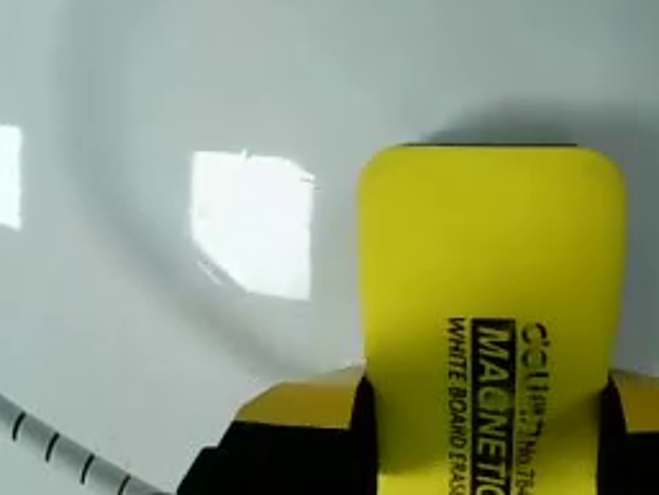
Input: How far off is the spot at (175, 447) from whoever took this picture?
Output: 6.9 in
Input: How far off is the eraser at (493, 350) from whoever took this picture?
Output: 3.6 in
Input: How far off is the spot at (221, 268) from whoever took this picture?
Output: 6.0 in
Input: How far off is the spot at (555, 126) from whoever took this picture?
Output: 4.5 in
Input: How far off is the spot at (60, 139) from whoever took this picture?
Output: 6.5 in
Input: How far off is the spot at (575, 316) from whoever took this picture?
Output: 3.4 in
